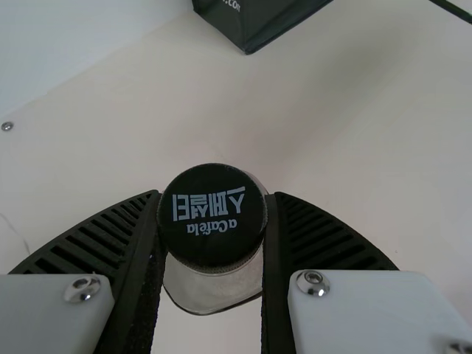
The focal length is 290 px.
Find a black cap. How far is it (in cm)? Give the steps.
Location: (212, 210)
Edge pixels: (198, 269), (224, 164)
Apparent size = √((224 − 198)² + (269 − 164)²) = 108 px
True size ≈ 3.9 cm
Depth = focal length × true size / apparent size = 290 × 3.9 / 108 = 10.5 cm
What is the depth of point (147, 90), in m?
0.390
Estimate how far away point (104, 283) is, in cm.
6.9
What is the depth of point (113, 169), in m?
0.344
